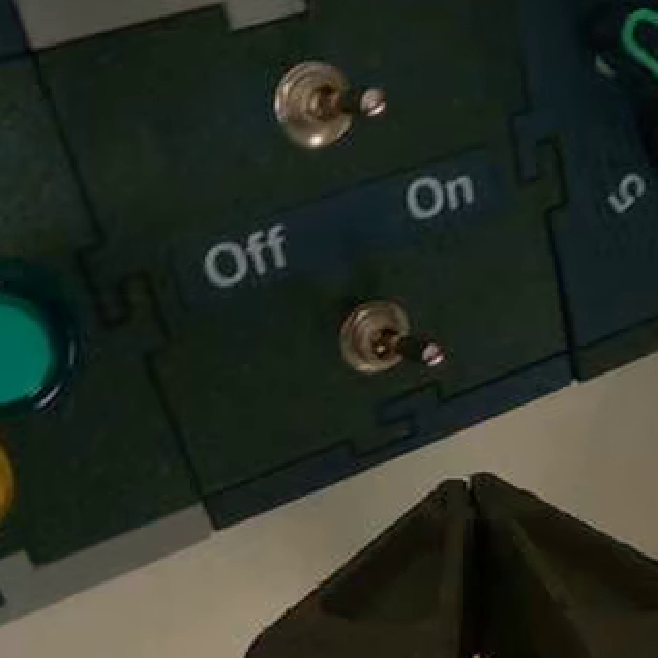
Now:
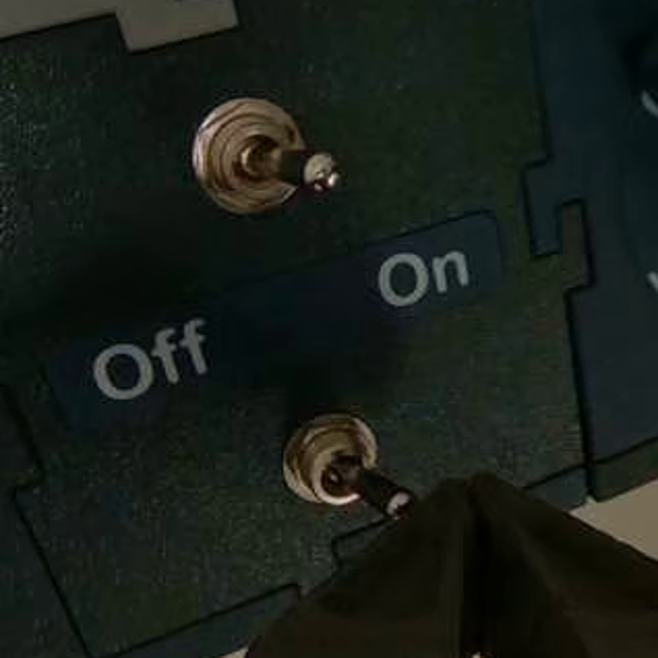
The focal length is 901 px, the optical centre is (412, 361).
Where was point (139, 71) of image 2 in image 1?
[239, 43]
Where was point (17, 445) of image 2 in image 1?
[152, 319]
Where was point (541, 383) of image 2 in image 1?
[531, 282]
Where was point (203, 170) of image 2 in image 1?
[282, 114]
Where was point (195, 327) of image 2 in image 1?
[277, 231]
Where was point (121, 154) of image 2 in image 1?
[227, 102]
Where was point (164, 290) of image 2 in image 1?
[254, 203]
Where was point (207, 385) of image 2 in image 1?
[285, 277]
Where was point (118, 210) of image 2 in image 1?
[225, 143]
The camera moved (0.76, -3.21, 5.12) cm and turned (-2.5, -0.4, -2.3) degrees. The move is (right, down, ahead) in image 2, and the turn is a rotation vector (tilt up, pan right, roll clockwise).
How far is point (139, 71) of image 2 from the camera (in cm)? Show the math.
In image 1: (239, 43)
Lens distortion: small
With the camera's turn undone = (239, 43) rotated by (2.5, 0.4, 2.3) degrees = (257, -8)
Parallax in x = 257 - 139 = 118 px
Pixels from centre = 257 - 412 = -155 px
Depth = (focal length × move right - pixels from centre × move ahead) / parallax = (901 × 0.76 - (-155) × 5.12) / 118 = (684.76 - (-793.6)) / 118 = 1478.36 / 118 = 12.5 cm
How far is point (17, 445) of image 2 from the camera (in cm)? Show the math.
In image 1: (152, 319)
Lens distortion: small
With the camera's turn undone = (152, 319) rotated by (2.5, 0.4, 2.3) degrees = (161, 269)
Parallax in y = 269 - 445 = -176 px
Pixels from centre = 269 - 361 = -92 px
Depth = (focal length × move down - pixels from centre × move ahead) / parallax = (901 × (-3.21) - (-92) × 5.12) / (-176) = (-2892.21 - (-471.04)) / (-176) = -2421.17 / (-176) = 13.8 cm
